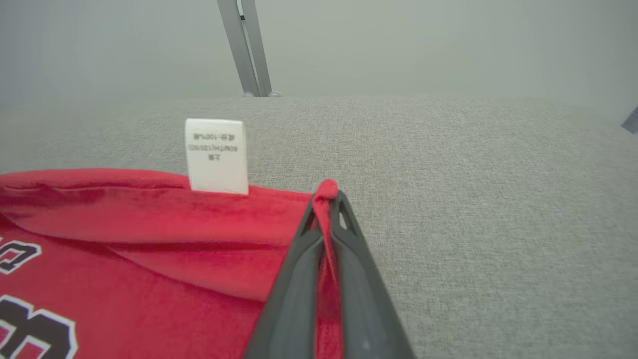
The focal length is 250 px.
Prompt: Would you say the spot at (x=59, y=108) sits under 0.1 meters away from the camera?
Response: No.

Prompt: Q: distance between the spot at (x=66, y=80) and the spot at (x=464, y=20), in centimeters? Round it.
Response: Best guess: 103 centimeters.

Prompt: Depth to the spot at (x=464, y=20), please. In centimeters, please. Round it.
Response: Roughly 49 centimeters.

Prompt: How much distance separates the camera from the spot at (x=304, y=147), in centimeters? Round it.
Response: 23 centimeters.

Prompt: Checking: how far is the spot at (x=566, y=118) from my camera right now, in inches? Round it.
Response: Roughly 11 inches from the viewpoint.

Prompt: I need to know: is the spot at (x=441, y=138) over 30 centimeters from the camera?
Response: No.

